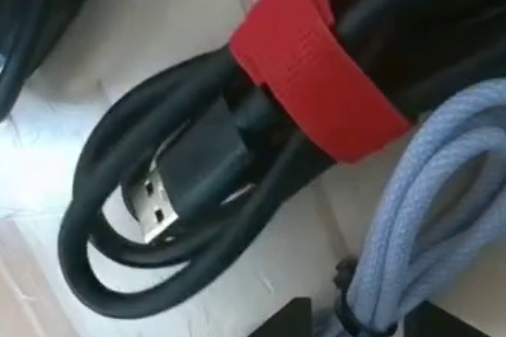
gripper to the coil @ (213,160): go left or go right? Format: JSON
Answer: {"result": "left"}
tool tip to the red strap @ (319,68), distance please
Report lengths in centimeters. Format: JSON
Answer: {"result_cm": 5.5}
